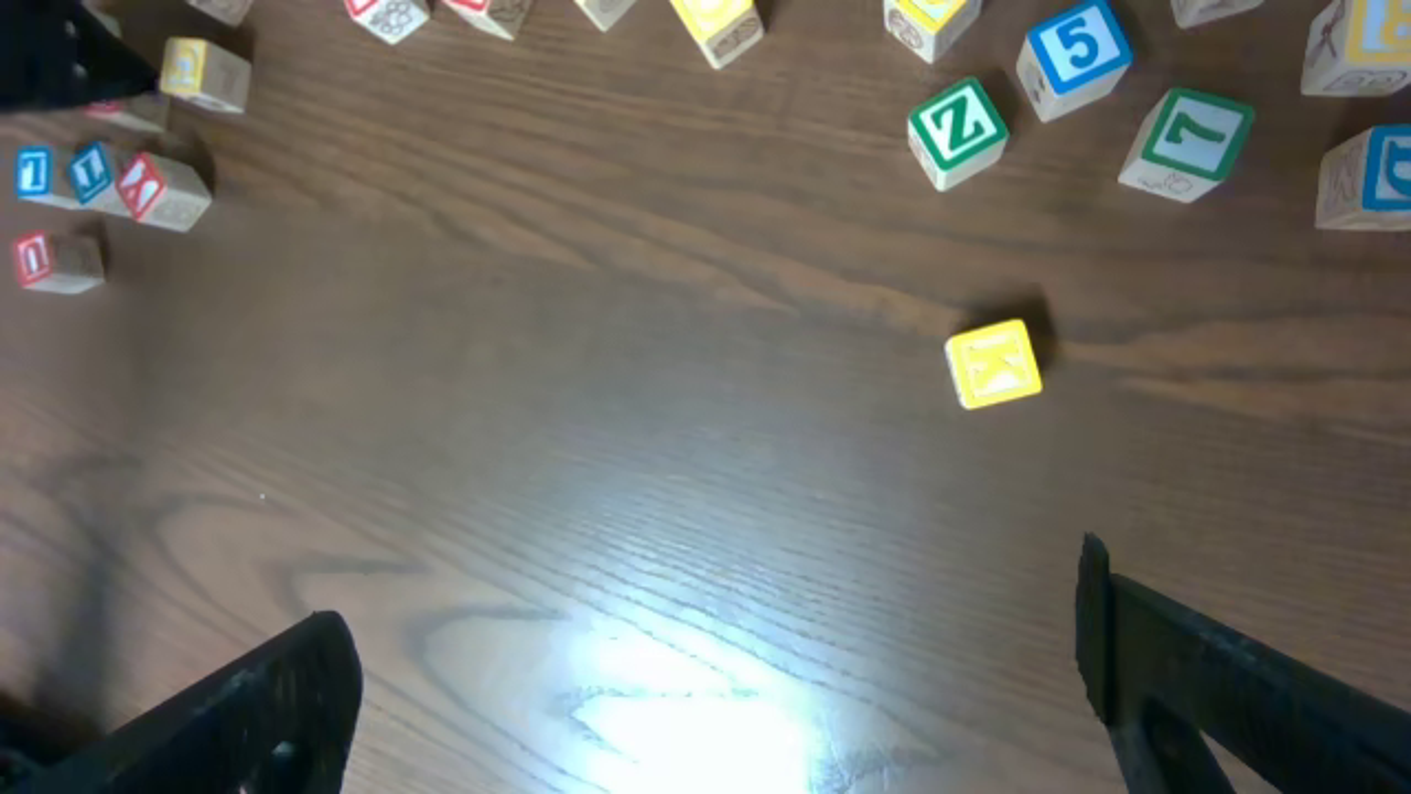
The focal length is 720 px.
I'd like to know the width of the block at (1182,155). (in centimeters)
3.5 cm
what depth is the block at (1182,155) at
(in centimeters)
26.6 cm
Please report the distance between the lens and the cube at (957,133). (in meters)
0.289 m
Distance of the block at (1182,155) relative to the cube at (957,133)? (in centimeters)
8.2 cm
